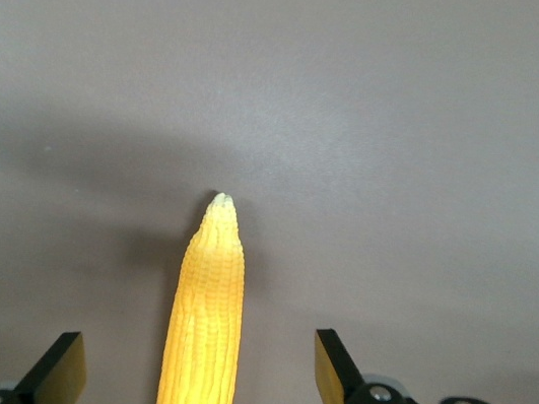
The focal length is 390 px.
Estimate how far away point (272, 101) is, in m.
0.264
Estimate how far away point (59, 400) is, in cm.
12.6
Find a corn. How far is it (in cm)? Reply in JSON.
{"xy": [202, 342], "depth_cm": 23.2}
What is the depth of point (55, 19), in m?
0.253
